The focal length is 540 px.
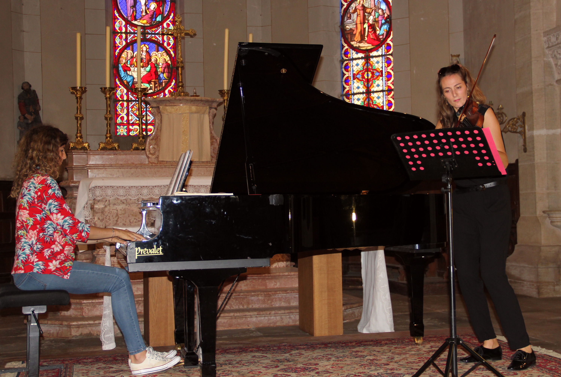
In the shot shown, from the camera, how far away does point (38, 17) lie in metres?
7.70

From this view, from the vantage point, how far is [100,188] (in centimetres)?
436

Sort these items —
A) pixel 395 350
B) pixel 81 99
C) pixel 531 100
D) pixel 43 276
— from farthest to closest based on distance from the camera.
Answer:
pixel 531 100 > pixel 81 99 > pixel 395 350 > pixel 43 276

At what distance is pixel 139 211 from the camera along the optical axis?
14.3ft

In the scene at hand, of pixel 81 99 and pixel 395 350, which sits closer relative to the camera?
pixel 395 350

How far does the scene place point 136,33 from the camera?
865 cm

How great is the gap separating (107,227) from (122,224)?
2.71 ft

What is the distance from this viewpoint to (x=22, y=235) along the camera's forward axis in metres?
2.73

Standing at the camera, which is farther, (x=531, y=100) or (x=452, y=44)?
(x=452, y=44)

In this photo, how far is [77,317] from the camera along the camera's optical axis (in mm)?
4371

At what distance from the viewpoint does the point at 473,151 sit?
2361mm

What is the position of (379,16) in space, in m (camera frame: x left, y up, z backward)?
(-1.56, 2.71, -8.46)

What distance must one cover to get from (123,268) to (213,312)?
144 cm

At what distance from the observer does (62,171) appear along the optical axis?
7.31 meters

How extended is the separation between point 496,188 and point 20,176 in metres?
2.52

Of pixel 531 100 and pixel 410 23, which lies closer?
pixel 531 100

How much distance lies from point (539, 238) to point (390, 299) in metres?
2.65

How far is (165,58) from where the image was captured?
860cm

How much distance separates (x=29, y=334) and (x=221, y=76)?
20.0 ft

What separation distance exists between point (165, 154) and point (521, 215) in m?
4.06

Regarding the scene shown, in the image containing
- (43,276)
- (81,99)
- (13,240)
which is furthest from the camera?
(13,240)

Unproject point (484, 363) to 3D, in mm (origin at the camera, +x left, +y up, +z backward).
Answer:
(-921, -790, -2426)

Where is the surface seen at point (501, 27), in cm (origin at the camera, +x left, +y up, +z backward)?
(-272, 199, -662)
